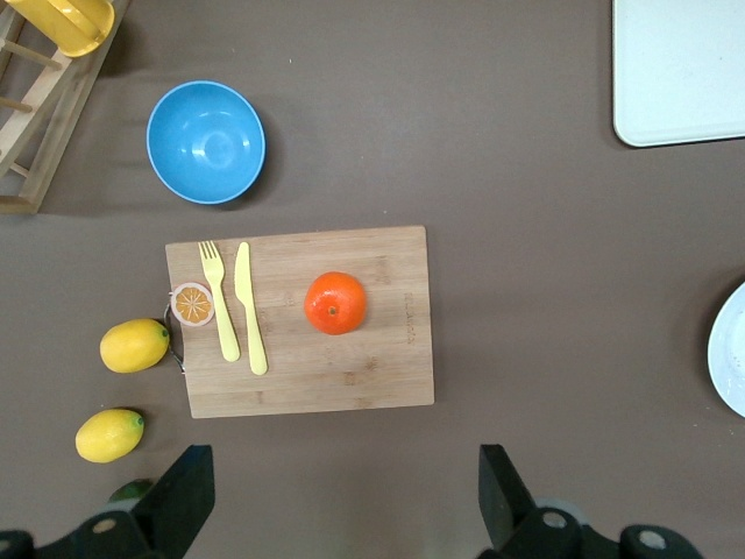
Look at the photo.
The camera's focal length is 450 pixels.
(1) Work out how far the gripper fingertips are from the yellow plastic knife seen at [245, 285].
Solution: That's about 44.1 centimetres.
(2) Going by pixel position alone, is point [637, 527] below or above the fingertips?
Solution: Point [637, 527] appears below the fingertips in the image.
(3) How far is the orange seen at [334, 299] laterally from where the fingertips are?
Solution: Probably 3.8 centimetres to the left.
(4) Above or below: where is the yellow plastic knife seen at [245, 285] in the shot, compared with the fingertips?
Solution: The yellow plastic knife seen at [245, 285] appears above the fingertips in the shot.
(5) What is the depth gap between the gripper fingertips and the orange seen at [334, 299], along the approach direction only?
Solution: Around 36.0 centimetres forward.
